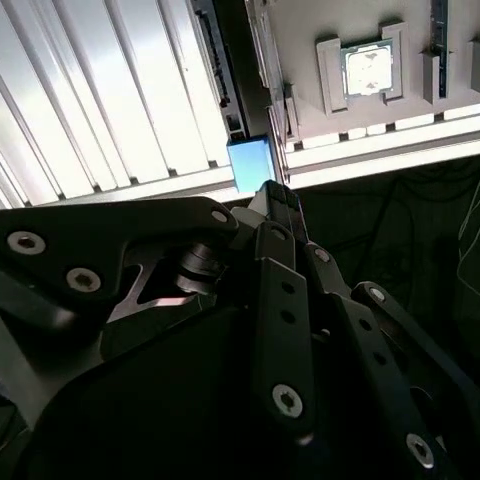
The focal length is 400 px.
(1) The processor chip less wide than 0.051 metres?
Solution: Yes
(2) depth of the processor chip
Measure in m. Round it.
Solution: About 0.29 metres
